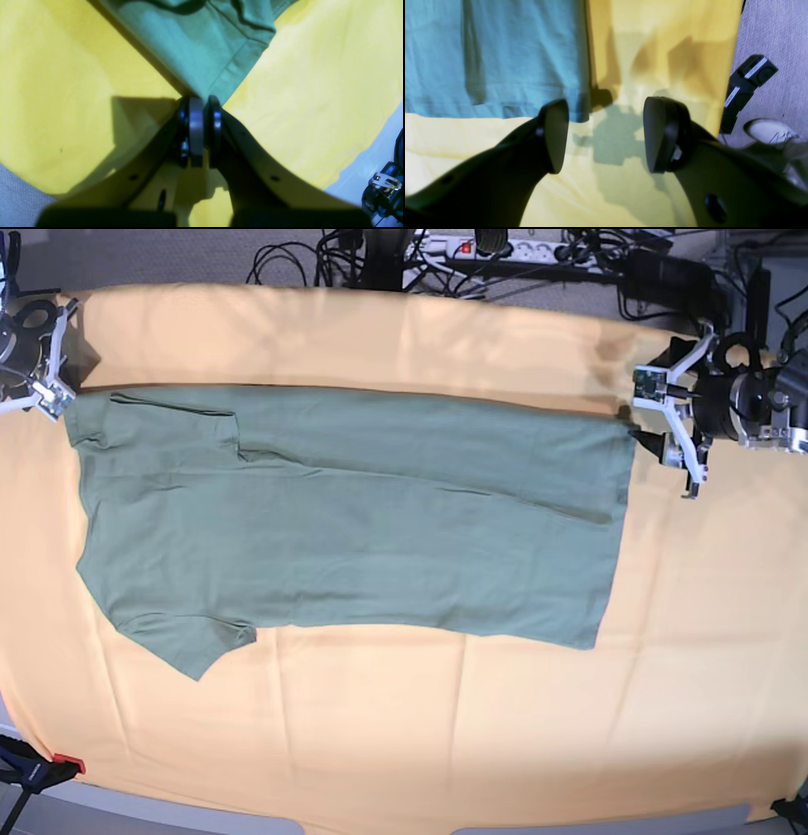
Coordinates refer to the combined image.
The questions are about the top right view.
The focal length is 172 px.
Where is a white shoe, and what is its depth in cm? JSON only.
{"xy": [770, 132], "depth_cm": 77.7}
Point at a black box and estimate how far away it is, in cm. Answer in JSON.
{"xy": [748, 84], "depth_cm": 75.6}
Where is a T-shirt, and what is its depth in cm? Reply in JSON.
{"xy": [493, 57], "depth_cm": 15.5}
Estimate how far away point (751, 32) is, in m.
0.703
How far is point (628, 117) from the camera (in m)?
0.155
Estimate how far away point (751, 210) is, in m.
0.050
